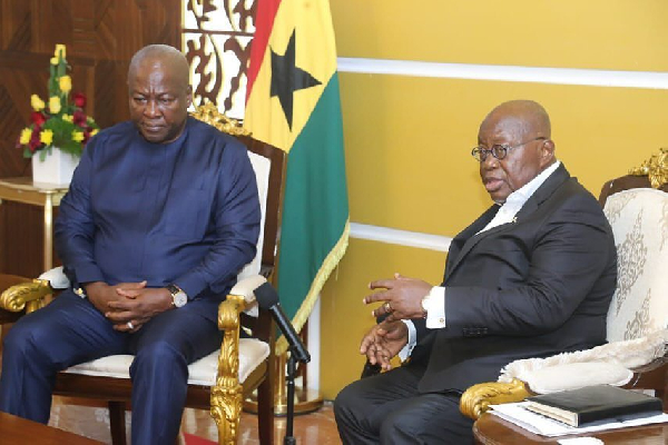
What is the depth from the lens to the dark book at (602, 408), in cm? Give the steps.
Edge pixels: (526, 405), (662, 411)
True span across the line of sight ≈ 31.8 cm
Span in pixels = √((662 - 526)² + (411 - 405)²) = 136 px
Focal length ≈ 1120 px
Distance = focal length · true span / span in pixels = 1120 · 31.8 / 136 = 261.9 cm
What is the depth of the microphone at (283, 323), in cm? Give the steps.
Edge pixels: (261, 283), (303, 363)
True span across the line of sight ≈ 25.9 cm
Span in pixels = √((303 - 261)² + (363 - 283)²) = 90 px
Distance = focal length · true span / span in pixels = 1120 · 25.9 / 90 = 322.3 cm
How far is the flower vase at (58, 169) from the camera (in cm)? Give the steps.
Edge pixels: (31, 161), (78, 161)
True span across the line of sight ≈ 23.9 cm
Span in pixels = 78 - 31 = 47 px
Distance = focal length · true span / span in pixels = 1120 · 23.9 / 47 = 569.5 cm
